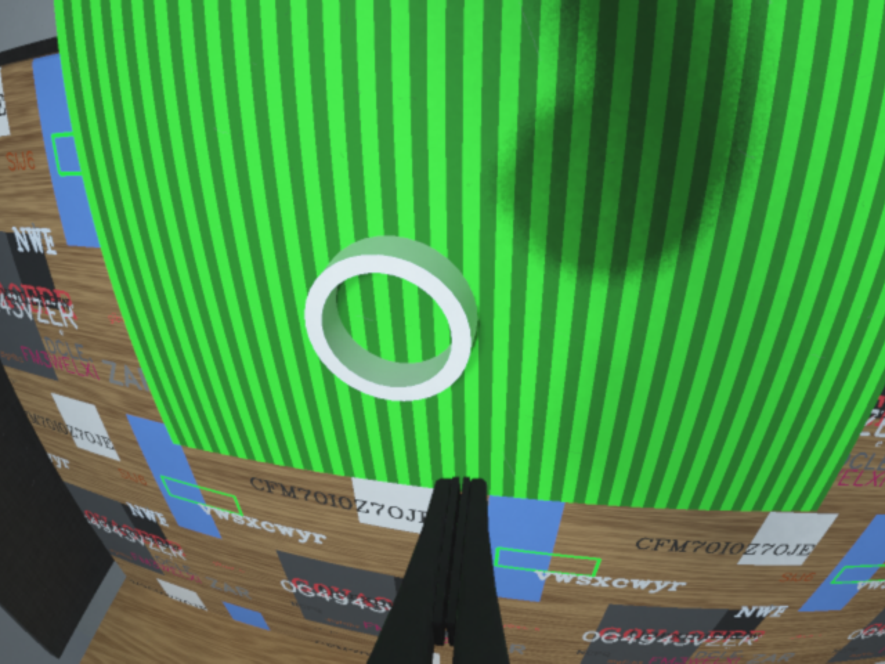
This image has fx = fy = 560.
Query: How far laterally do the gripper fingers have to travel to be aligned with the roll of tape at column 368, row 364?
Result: Left: 7.7 cm.
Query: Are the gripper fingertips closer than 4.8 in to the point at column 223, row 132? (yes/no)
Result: No.
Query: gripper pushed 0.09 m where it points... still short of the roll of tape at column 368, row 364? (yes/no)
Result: Yes.
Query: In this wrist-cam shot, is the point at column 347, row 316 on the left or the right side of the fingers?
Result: Left.
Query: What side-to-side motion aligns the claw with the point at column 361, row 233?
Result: Left: 7.2 cm.
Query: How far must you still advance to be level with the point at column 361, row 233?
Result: 20.8 cm.
